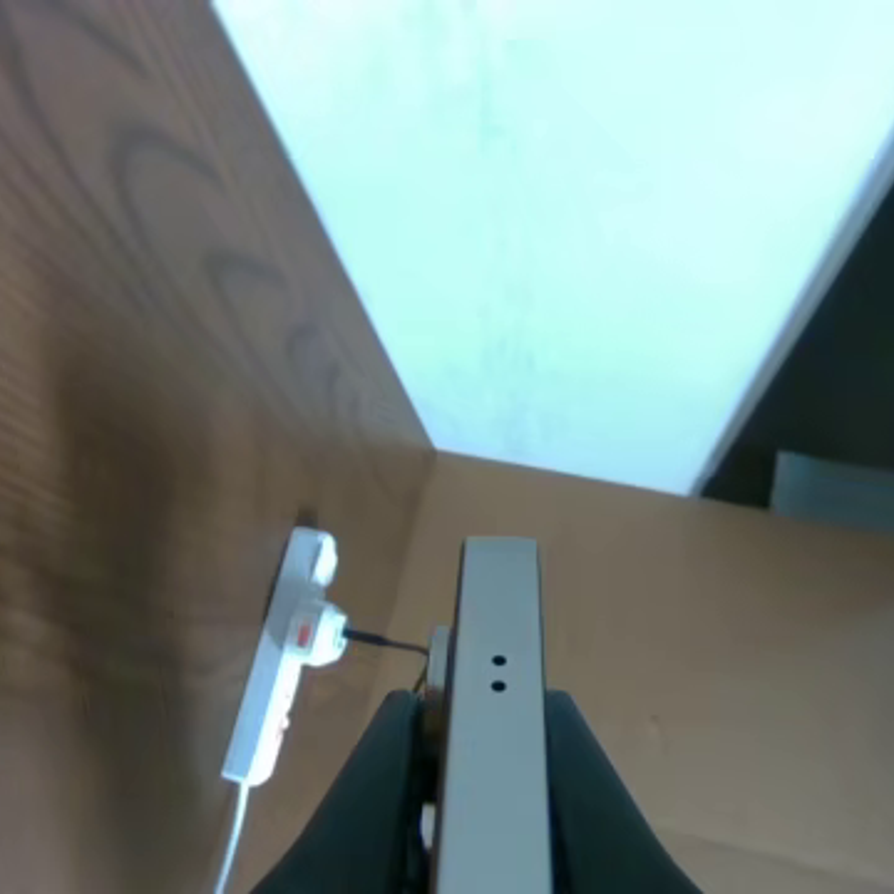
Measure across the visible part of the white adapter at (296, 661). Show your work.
Physical size ≈ 20.6 cm
Opposite edges: (261, 783), (332, 537)
Size in pixels = √((332 - 261)² + (783 - 537)²) = 256 px
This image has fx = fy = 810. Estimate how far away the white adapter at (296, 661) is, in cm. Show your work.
Distance from the camera = focal length × physical size / size in pixels = 810 × 20.6 / 256 = 65.2 cm
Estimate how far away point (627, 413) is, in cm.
86.4
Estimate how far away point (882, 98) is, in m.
0.382
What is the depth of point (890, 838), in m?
0.905
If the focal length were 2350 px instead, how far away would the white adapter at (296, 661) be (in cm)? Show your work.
Distance from the camera = focal length × physical size / size in pixels = 2350 × 20.6 / 256 = 189.1 cm
